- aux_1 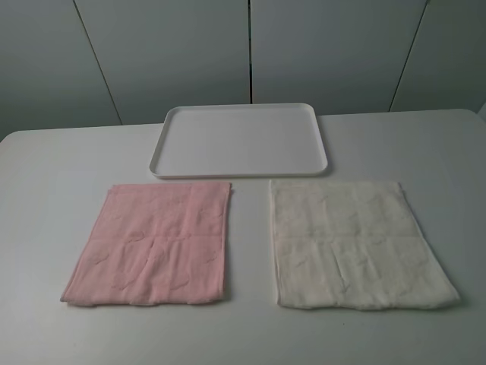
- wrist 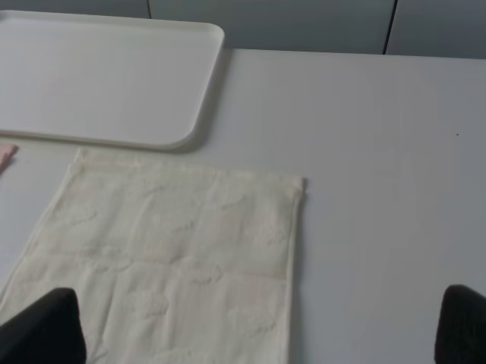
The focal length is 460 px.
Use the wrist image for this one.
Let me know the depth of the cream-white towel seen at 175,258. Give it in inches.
16.9 in

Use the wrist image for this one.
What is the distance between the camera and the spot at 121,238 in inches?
17.5 in

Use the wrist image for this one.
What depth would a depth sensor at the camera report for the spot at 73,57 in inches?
25.6 in

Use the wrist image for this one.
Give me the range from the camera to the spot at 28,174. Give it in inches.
19.8 in

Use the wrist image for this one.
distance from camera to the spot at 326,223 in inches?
17.9 in

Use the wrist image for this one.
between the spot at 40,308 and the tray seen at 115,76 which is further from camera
the tray seen at 115,76

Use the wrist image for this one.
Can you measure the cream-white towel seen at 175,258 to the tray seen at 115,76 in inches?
12.2 in

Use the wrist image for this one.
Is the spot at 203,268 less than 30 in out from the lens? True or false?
true

